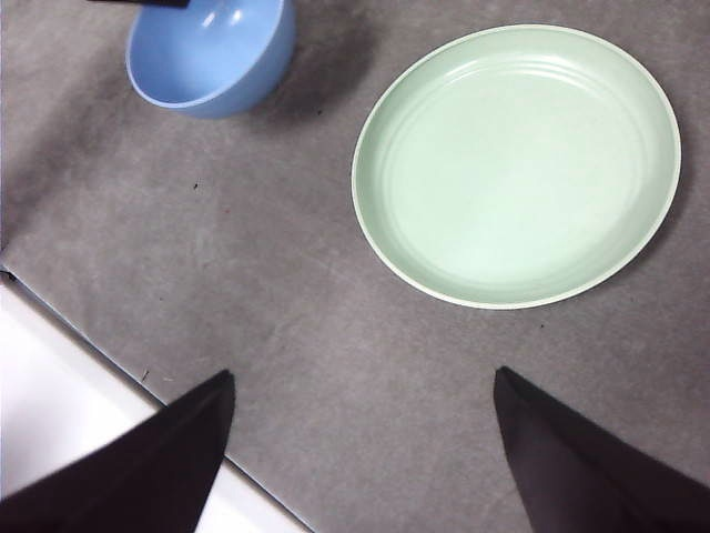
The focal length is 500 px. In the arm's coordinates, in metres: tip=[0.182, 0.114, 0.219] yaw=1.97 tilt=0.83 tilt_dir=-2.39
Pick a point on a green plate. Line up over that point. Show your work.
Green plate: pixel (516, 166)
Going straight down, the gripper lands at: (480, 440)
Gap right in the image ≈ 0.039 m
Gap up in the image ≈ 0.175 m
Image right, in the arm's axes = (cos(yaw), sin(yaw)) = (cos(1.97), sin(1.97)) = (-0.389, 0.921)
Image up, in the arm's axes = (-sin(yaw), cos(yaw)) = (-0.921, -0.389)
Move = gap right · image right + gap up · image up = 0.039 · (-0.389, 0.921) + 0.175 · (-0.921, -0.389) = (-0.176, -0.032) m
Goal = tip + move = (0.182, 0.114) + (-0.176, -0.032) = (0.006, 0.082) m
Distance to move = √((-0.176)² + (-0.032)²) = 0.179 m
Already lined up (within 0.02 m)? 0.179 ≥ 0.02, so no
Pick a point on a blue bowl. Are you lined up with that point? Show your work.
Blue bowl: pixel (205, 60)
Going straight down, the gripper lands at: (480, 440)
Gap right in the image ≈ -0.206 m
Gap up in the image ≈ 0.313 m
Image right, in the arm's axes = (cos(yaw), sin(yaw)) = (cos(1.97), sin(1.97)) = (-0.389, 0.921)
Image up, in the arm's axes = (-sin(yaw), cos(yaw)) = (-0.921, -0.389)
Move = gap right · image right + gap up · image up = -0.206 · (-0.389, 0.921) + 0.313 · (-0.921, -0.389) = (-0.208, -0.311) m
Goal = tip + move = (0.182, 0.114) + (-0.208, -0.311) = (-0.026, -0.197) m
Distance to move = √((-0.208)² + (-0.311)²) = 0.374 m
Lined up (within 0.02 m)? 0.374 ≥ 0.02, so no
